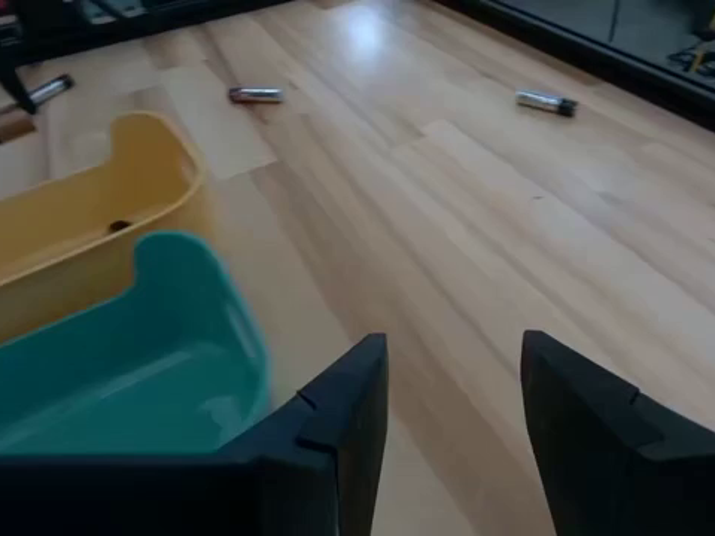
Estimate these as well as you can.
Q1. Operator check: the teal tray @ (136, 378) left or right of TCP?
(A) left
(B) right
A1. (A) left

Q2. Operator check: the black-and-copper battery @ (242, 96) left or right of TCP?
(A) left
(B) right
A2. (A) left

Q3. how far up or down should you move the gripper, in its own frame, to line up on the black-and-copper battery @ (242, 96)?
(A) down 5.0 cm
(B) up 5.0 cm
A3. (B) up 5.0 cm

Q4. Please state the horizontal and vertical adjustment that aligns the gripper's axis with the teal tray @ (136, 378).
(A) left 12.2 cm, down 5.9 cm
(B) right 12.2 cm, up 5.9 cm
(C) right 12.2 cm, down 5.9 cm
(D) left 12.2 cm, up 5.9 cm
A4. (A) left 12.2 cm, down 5.9 cm

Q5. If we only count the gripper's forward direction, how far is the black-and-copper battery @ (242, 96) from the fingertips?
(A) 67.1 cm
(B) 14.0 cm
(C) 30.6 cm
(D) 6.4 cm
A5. (C) 30.6 cm

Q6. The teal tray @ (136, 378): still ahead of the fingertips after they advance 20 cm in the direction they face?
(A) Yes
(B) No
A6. (B) No

